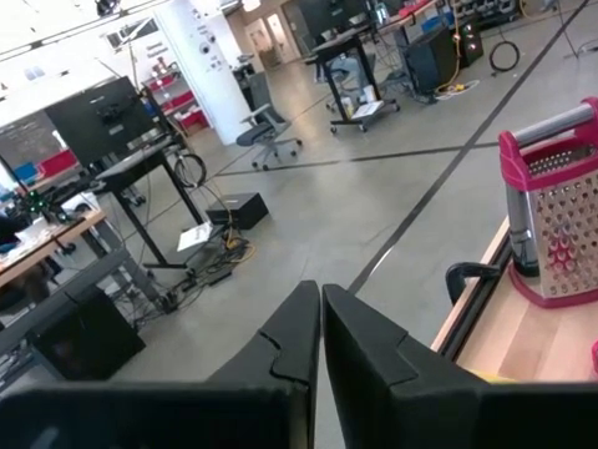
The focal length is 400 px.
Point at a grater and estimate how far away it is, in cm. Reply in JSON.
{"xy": [579, 263], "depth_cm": 51.2}
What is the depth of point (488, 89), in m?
3.730
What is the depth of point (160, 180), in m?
5.971
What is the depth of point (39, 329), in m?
2.342
